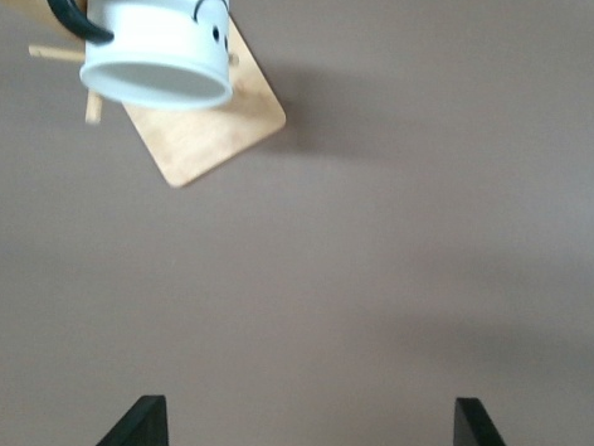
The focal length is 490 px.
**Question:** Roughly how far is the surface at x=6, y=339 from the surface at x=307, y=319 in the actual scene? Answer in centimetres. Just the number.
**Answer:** 37.9

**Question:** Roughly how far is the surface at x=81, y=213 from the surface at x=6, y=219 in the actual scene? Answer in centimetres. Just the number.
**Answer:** 9.4

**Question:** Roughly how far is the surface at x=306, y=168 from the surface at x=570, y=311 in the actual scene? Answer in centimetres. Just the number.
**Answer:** 35.7

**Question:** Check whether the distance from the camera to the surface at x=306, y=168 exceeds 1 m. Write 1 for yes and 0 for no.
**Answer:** 0

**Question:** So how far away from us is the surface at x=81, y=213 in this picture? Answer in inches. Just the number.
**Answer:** 24.3

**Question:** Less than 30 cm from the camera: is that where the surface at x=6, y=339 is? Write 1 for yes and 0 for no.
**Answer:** 0

